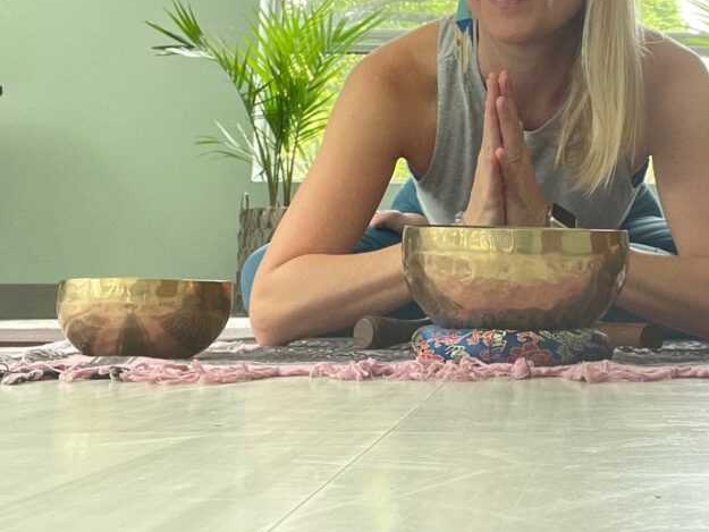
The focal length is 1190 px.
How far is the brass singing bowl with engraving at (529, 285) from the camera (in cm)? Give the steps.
Edge pixels: (404, 278), (623, 281)
Physical size ~ 18.5 cm
Size in pixels = sqrt((623 - 404)**2 + (281 - 278)**2) = 219 px
Distance from the camera = focal length * physical size / size in pixels = 1190 * 18.5 / 219 = 100.5 cm
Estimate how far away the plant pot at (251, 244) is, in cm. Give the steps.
Edge pixels: (279, 206), (239, 312)
Physical size ~ 36.0 cm
Size in pixels = sqrt((279 - 239)**2 + (312 - 206)**2) = 113 px
Distance from the camera = focal length * physical size / size in pixels = 1190 * 36.0 / 113 = 379.1 cm
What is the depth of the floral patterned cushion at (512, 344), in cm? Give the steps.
Edge pixels: (411, 346), (613, 348)
Physical size ~ 17.4 cm
Size in pixels = sqrt((613 - 411)**2 + (348 - 346)**2) = 202 px
Distance from the camera = focal length * physical size / size in pixels = 1190 * 17.4 / 202 = 102.5 cm
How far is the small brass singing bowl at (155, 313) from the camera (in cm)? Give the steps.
Edge pixels: (56, 312), (230, 318)
Physical size ~ 16.0 cm
Size in pixels = sqrt((230 - 56)**2 + (318 - 312)**2) = 174 px
Distance from the camera = focal length * physical size / size in pixels = 1190 * 16.0 / 174 = 109.4 cm
